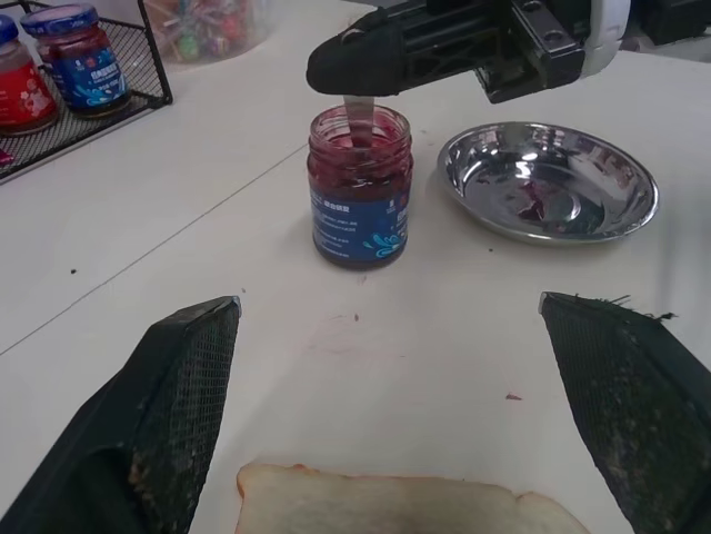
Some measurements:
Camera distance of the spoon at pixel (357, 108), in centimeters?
21.4 cm.
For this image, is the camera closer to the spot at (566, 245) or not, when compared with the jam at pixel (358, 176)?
No.
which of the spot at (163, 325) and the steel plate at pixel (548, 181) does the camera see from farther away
The steel plate at pixel (548, 181).
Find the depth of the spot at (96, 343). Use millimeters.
227 mm.
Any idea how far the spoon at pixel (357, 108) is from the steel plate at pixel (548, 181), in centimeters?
17.5 cm.
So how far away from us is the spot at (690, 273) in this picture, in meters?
0.256 m.
